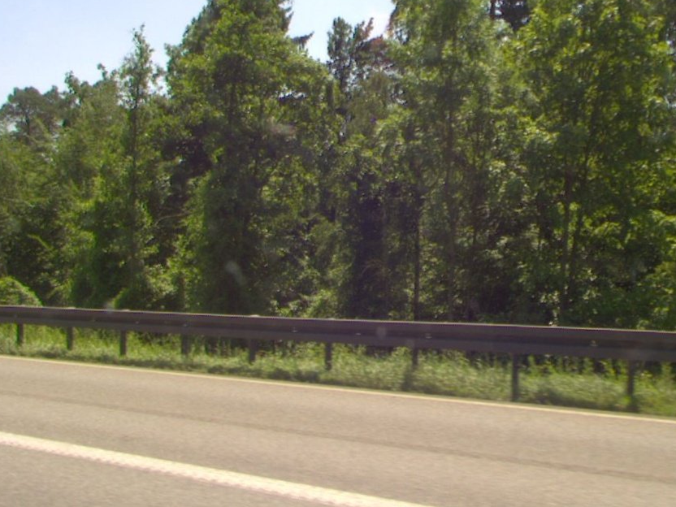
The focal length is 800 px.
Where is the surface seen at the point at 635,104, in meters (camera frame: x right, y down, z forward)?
(7.51, -3.61, 19.93)

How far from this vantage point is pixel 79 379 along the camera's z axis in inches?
410

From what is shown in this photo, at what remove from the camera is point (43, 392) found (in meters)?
9.30

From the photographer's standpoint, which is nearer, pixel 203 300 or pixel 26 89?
pixel 203 300

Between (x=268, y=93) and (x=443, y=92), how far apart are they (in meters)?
7.99

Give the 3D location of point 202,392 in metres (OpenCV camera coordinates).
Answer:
(-1.57, 1.56, 9.32)

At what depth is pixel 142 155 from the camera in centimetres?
2783

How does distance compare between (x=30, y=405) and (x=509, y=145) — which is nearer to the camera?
(x=30, y=405)

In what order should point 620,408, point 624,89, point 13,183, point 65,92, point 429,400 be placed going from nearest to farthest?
1. point 620,408
2. point 429,400
3. point 624,89
4. point 13,183
5. point 65,92

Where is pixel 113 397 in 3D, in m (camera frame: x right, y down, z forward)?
(-2.48, 1.54, 8.88)

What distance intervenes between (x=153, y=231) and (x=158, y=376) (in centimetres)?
2148

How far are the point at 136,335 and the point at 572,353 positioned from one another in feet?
28.8

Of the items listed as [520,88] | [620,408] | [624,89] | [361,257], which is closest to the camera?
[620,408]

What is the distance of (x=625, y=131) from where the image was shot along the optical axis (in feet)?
62.3

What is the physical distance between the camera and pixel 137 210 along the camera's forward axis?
90.8 ft

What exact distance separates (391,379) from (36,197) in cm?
3964

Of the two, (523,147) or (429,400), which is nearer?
(429,400)

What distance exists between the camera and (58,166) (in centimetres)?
4368

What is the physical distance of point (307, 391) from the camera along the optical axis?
942 centimetres

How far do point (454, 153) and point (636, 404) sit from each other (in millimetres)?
16100

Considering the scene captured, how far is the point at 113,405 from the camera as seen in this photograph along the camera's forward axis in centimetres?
849

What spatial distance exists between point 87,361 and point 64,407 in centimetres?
413

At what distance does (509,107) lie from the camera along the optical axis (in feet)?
70.3
